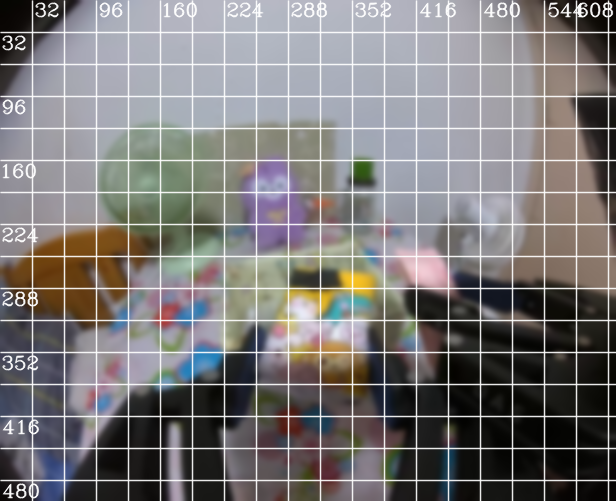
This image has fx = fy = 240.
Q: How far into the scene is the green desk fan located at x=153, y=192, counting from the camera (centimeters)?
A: approximately 32.5 centimeters
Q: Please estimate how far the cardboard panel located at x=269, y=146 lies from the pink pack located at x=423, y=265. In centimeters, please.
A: approximately 53.4 centimeters
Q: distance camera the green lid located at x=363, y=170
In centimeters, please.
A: approximately 50.7 centimeters
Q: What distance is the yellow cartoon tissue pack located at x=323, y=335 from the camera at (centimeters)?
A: approximately 10.6 centimeters
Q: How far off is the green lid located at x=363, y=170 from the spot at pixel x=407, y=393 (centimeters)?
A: approximately 52.4 centimeters
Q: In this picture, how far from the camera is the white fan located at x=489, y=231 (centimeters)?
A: approximately 62.7 centimeters
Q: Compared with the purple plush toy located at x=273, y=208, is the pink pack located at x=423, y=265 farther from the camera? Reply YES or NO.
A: NO
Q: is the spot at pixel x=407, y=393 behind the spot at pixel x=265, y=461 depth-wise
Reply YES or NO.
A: NO
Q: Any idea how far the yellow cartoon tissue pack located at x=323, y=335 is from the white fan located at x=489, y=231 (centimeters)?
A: approximately 81.1 centimeters
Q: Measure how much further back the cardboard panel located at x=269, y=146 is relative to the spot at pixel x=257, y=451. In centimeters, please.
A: approximately 34.8 centimeters
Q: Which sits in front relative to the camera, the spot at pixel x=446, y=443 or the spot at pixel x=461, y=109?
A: the spot at pixel x=446, y=443
